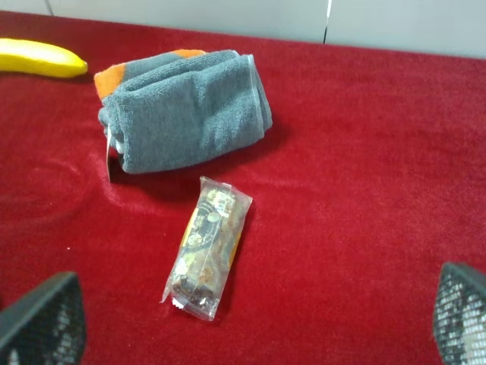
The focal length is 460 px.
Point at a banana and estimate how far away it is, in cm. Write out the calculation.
Pixel: (20, 56)
Endpoints: (41, 74), (44, 43)
Size in pixels = √((44 − 41)² + (74 − 43)²) = 31 px
Actual size ≈ 3.9 cm
Distance = focal length × actual size ÷ size in pixels = 460 × 3.9 ÷ 31 = 57.9 cm
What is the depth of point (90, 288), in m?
0.424
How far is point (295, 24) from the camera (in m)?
0.647
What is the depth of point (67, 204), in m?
0.479
